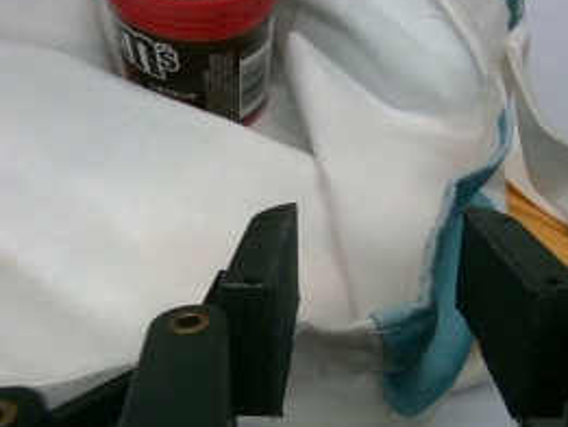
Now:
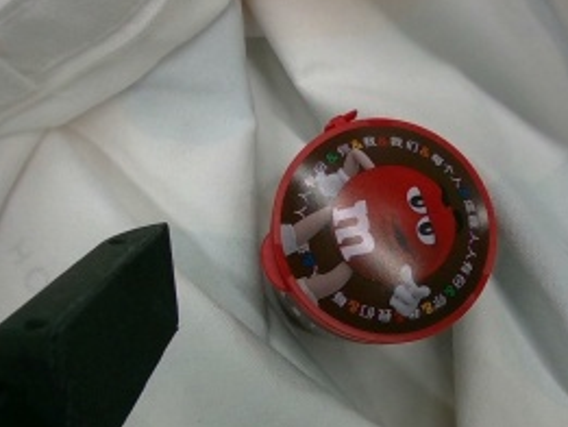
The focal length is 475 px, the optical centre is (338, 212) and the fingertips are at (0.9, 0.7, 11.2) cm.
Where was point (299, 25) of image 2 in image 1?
out of view
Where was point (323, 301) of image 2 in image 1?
out of view
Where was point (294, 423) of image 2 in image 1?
[158, 119]
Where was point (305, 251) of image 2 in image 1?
out of view
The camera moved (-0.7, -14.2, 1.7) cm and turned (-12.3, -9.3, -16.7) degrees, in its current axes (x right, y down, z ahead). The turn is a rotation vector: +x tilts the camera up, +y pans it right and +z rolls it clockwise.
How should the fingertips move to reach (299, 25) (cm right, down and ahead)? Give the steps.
In image 1: out of view, so can't triangulate
Estimated depth ≈ 18.8 cm
Right of the camera = (x − centre x) × depth / focal length = (299 − 338) × 18.8 / 475 = -1.5 cm
Down from the camera = (y − centre y) × depth / focal length = (25 − 212) × 18.8 / 475 = -7.4 cm
From the fingertips = (right, down, depth) − fingertips = (-1.5, -7.4, 18.8) − (0.9, 0.7, 11.2) = (-2.4, -8.1, 7.6) cm
Between the fingers? no
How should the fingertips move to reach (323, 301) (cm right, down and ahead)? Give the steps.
In image 1: out of view, so can't triangulate
Estimated depth ≈ 12.3 cm
Right of the camera = (x − centre x) × depth / focal length = (323 − 338) × 12.3 / 475 = -0.4 cm
Down from the camera = (y − centre y) × depth / focal length = (301 − 212) × 12.3 / 475 = 2.3 cm
From the fingertips = (right, down, depth) − fingertips = (-0.4, 2.3, 12.3) − (0.9, 0.7, 11.2) = (-1.3, 1.6, 1.1) cm
Between the fingers? no
